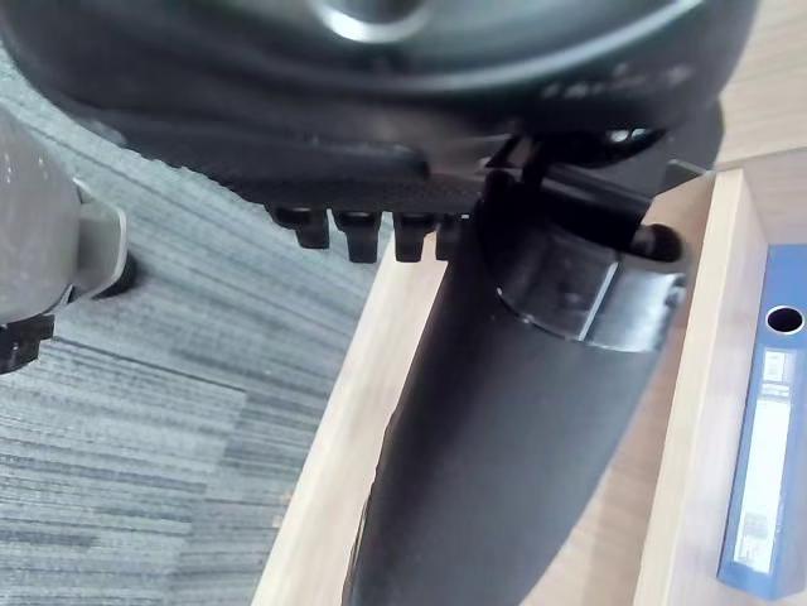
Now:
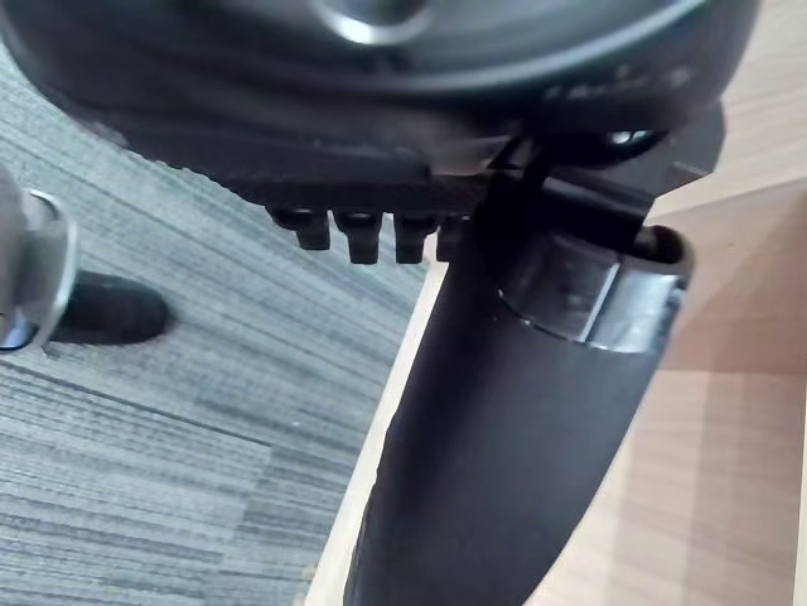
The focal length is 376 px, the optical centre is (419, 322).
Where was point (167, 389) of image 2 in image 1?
[143, 340]
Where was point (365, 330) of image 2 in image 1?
[332, 284]
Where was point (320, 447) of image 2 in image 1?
[292, 392]
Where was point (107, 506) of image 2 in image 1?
[96, 446]
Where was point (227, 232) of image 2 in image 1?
[191, 187]
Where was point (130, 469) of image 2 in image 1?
[114, 412]
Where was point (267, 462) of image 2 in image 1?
[243, 406]
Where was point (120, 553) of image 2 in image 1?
[111, 486]
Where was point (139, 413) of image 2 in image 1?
[117, 362]
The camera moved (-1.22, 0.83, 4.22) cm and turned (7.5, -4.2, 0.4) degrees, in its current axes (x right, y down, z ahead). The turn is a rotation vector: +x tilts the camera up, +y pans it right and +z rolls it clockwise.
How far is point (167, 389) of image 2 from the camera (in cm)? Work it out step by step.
Same point in image 1: (143, 340)
Lens distortion: small
With the camera's turn undone = (143, 340) rotated by (-7.5, 4.2, -0.4) degrees = (180, 390)
Parallax in x = 180 - 167 = 13 px
Pixels from centre = 180 - 419 = -239 px
Depth = (focal length * move right - pixels from centre * move ahead) / parallax = (376 * (-1.22) - (-239) * 4.22) / 13 = (-458.72 - (-1008.58)) / 13 = 549.86 / 13 = 42.3 cm
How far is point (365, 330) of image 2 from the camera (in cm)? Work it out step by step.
Same point in image 1: (332, 284)
Lens distortion: small
With the camera's turn undone = (332, 284) rotated by (-7.5, 4.2, -0.4) degrees = (361, 334)
Parallax in x = 361 - 365 = -4 px, too small to triangulate
Depth by eye: about 55.7 cm
